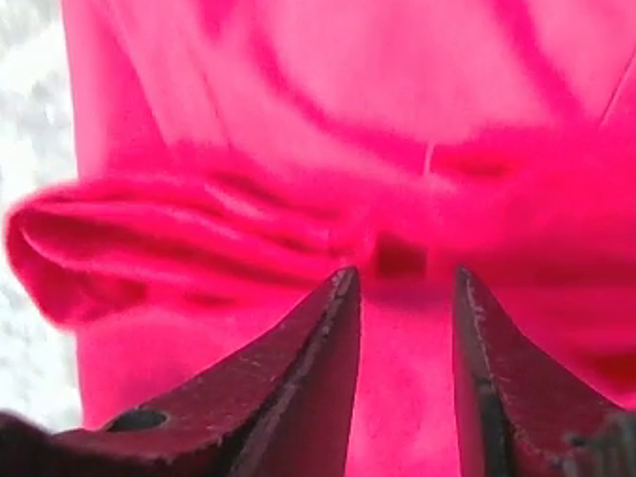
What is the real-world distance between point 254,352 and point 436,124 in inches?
3.39

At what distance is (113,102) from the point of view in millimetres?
221

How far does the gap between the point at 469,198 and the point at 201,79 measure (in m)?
0.078

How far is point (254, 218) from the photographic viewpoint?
196 millimetres

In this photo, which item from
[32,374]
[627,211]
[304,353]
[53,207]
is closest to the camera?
[304,353]

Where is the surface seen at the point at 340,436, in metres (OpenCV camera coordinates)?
(0.004, 0.034, 0.129)

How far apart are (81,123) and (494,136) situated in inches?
5.15

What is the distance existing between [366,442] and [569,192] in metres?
0.090

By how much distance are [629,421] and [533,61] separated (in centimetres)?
13.7

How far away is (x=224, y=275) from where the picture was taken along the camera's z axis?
8.07 inches

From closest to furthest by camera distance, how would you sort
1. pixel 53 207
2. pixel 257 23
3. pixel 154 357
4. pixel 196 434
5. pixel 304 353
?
pixel 196 434
pixel 304 353
pixel 257 23
pixel 53 207
pixel 154 357

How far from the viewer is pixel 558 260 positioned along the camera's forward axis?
6.52 inches

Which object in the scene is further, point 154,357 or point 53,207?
point 154,357

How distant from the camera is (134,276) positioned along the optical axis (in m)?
0.214

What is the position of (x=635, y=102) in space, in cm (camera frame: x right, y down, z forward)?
(6.8, -2.9, 15.0)

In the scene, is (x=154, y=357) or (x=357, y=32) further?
(x=154, y=357)

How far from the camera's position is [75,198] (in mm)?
215

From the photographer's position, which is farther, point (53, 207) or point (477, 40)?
point (53, 207)

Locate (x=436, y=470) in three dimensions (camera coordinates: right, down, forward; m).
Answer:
(0.032, 0.062, 0.199)

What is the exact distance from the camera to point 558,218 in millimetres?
162

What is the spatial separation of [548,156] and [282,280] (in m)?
0.078

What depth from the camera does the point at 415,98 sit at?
0.170 m

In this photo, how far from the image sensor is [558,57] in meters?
0.154
